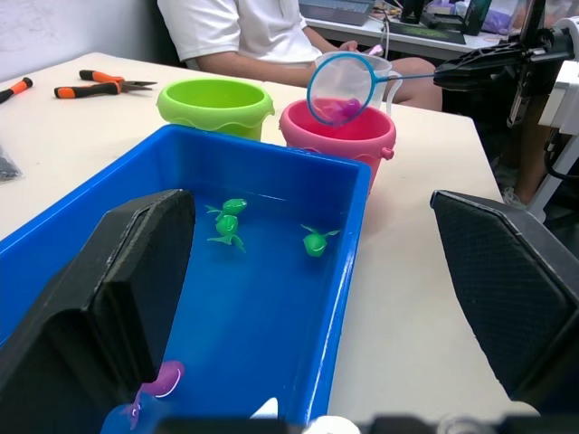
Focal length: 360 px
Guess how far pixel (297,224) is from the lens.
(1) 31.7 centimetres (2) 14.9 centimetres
(1)
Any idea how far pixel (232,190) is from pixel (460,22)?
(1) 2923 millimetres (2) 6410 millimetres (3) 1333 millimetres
(3)
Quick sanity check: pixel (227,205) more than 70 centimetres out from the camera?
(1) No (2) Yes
(1)
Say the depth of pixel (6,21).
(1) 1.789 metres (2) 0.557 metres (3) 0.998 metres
(2)
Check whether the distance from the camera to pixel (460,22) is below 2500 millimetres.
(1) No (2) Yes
(2)
